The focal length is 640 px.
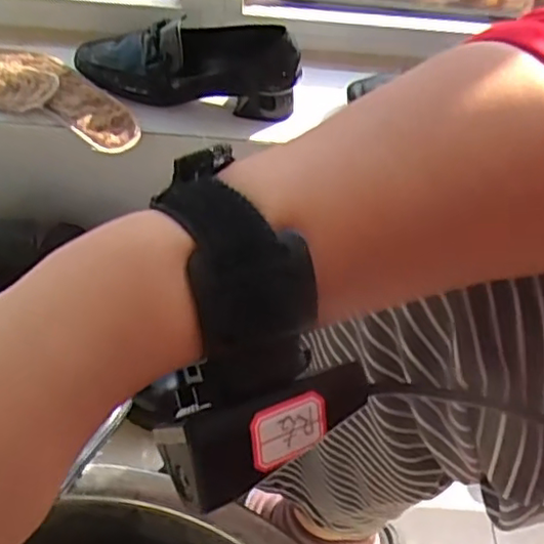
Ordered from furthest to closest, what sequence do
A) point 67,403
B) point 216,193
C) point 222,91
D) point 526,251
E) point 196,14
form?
point 196,14
point 222,91
point 526,251
point 216,193
point 67,403

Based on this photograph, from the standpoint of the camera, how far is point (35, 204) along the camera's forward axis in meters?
0.80

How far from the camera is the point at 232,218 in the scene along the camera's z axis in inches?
7.06

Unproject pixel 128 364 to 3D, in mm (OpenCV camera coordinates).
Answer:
(-38, 24, 170)

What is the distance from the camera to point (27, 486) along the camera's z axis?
0.17m

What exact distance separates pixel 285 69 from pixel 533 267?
0.53m

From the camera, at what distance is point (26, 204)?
0.80m

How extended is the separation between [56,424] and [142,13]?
72.1 centimetres

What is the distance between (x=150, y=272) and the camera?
0.17 m

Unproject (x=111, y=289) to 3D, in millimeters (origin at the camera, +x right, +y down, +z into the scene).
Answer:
(-42, 5, 167)

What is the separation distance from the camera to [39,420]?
0.16m

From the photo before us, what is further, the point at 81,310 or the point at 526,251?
the point at 526,251

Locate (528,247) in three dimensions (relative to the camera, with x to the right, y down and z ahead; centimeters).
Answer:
(8.8, -0.8, 22.0)

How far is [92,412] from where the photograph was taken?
0.17 metres

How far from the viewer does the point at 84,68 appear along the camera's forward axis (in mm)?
736

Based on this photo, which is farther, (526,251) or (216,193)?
(526,251)

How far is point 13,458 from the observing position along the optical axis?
16.2 cm

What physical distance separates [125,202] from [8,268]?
0.518ft

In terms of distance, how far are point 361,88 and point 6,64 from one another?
412mm

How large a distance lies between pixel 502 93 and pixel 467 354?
0.12 metres

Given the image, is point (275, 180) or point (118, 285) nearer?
point (118, 285)

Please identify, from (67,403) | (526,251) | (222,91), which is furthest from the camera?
(222,91)

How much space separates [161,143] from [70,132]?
10.1 cm
